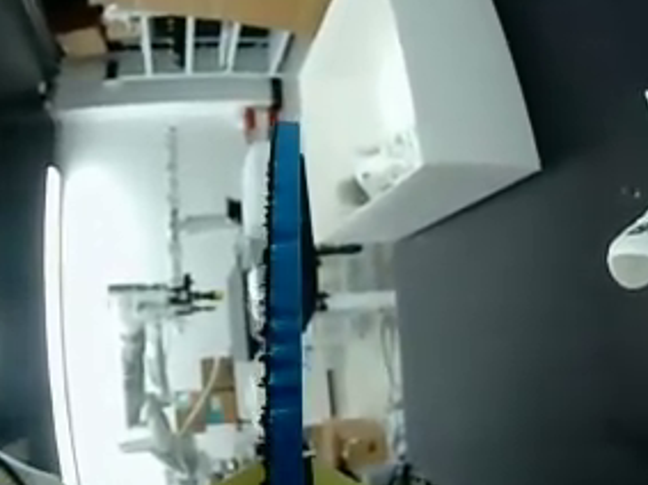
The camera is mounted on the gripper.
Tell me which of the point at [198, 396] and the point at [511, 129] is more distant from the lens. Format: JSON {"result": "point at [198, 396]"}
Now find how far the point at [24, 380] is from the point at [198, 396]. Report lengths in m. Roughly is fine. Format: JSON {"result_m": 1.8}
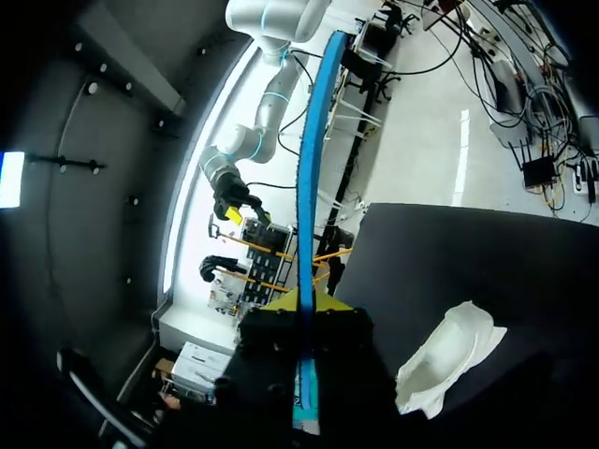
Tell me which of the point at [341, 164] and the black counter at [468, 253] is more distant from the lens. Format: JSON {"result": "point at [341, 164]"}
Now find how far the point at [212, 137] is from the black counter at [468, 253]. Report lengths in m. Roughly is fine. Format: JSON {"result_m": 3.5}
